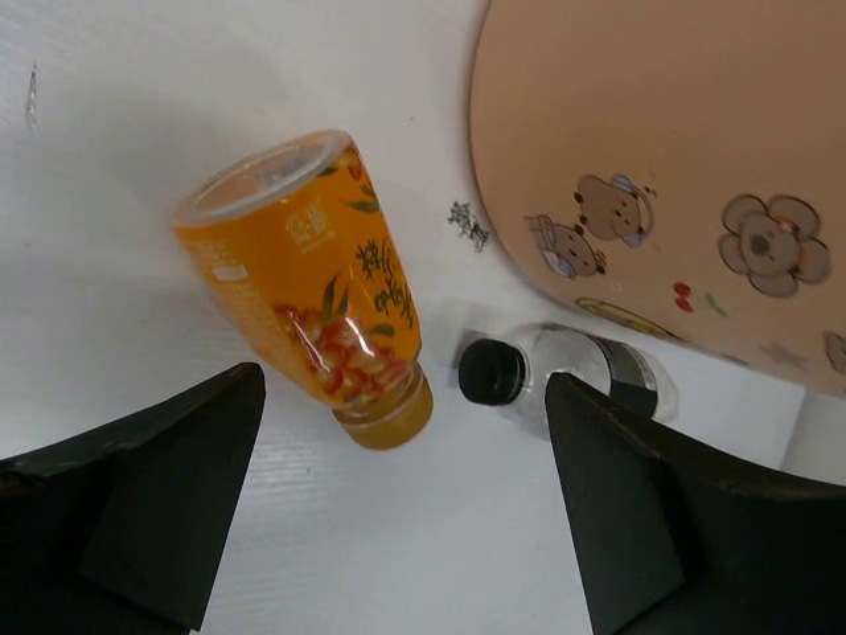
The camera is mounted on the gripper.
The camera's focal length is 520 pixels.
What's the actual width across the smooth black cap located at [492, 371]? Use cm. 3.2 cm
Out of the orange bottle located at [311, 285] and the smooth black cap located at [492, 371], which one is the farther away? The smooth black cap
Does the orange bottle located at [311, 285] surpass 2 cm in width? Yep
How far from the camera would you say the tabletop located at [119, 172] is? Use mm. 165 mm
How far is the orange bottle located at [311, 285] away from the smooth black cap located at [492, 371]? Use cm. 11.7 cm
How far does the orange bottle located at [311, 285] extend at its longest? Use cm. 11.6 cm
